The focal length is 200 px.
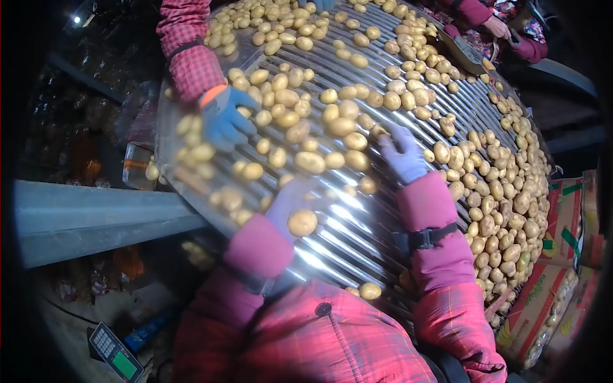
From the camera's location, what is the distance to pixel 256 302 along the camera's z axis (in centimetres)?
27.2

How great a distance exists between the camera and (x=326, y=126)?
16.06 inches

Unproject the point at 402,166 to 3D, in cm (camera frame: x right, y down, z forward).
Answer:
(14.3, -3.9, 29.4)

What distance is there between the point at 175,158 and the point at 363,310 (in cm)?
48.3

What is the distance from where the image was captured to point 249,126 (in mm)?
388

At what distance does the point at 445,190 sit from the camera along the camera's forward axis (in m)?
0.260

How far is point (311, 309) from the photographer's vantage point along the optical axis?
0.208 m

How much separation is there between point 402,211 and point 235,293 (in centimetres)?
29.8

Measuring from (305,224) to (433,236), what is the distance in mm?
214

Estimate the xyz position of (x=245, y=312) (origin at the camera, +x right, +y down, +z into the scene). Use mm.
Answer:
(-107, 191, 251)

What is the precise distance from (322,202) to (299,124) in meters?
0.169

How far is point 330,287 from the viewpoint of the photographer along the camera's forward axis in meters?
0.243

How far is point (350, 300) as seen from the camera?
21.4 centimetres

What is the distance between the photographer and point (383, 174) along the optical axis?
16.37 inches

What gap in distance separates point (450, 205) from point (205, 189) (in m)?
0.471

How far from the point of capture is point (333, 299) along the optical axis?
0.218m

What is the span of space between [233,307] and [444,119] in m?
0.613

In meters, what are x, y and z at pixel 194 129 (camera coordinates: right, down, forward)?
(-0.293, -0.150, 0.401)
